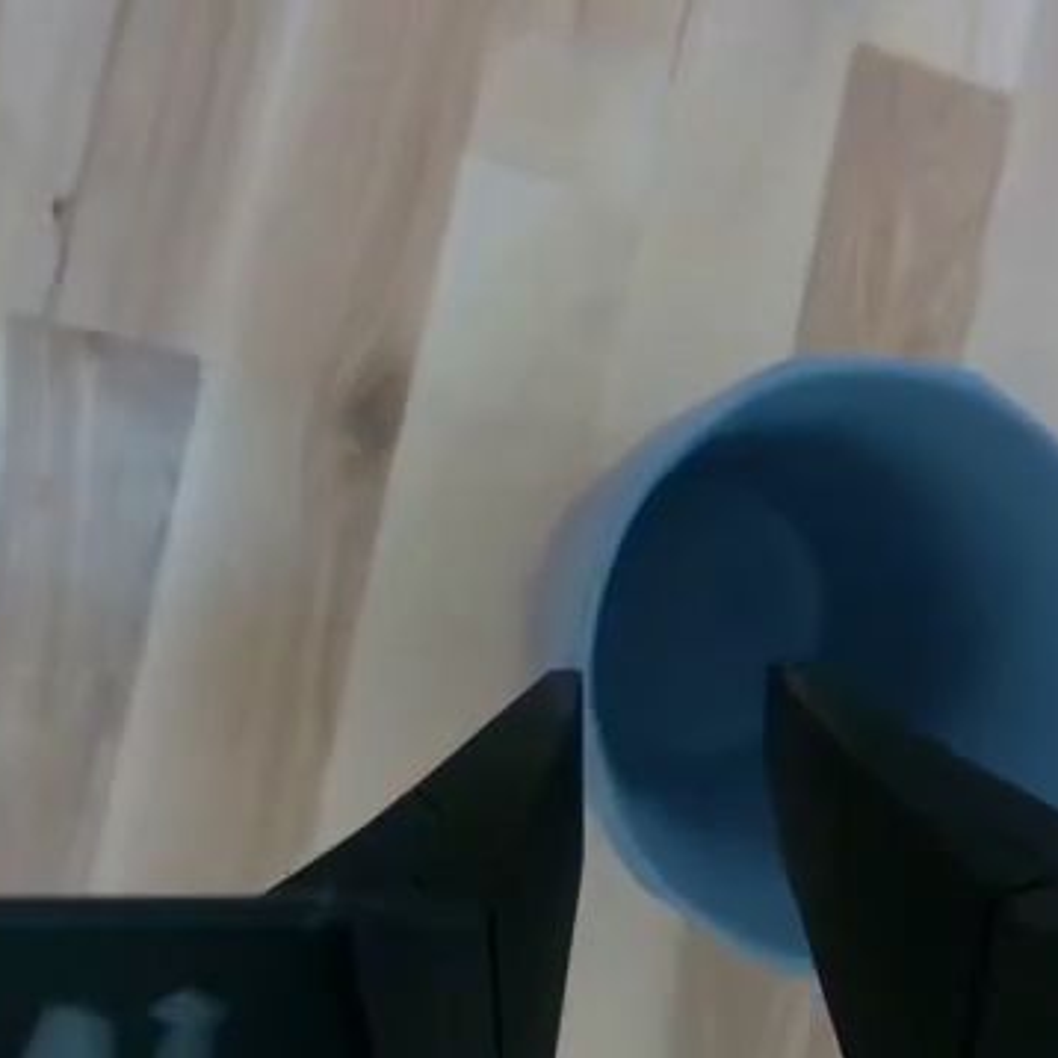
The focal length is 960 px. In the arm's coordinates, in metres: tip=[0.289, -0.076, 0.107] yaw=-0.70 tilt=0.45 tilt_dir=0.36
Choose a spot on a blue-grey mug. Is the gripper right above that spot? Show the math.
Blue-grey mug: pixel (858, 527)
Spot straight below the gripper: (503, 642)
Gap right in the picture ≈ 0.072 m
Gap up in the picture ≈ 0.026 m
Picture right, in the arm's axes = (cos(yaw), sin(yaw)) = (cos(-0.70), sin(-0.70)) = (0.765, -0.644)
Picture up, in the arm's axes = (-sin(yaw), cos(yaw)) = (0.644, 0.765)
Move = gap right · picture right + gap up · picture up = 0.072 · (0.765, -0.644) + 0.026 · (0.644, 0.765) = (0.072, -0.026) m
New position = tip + move = (0.289, -0.076) + (0.072, -0.026) = (0.361, -0.102) m
Distance to move = √(0.072² + (-0.026)²) = 0.077 m
Lined up (within 0.02 m)? 0.077 ≥ 0.02, so no
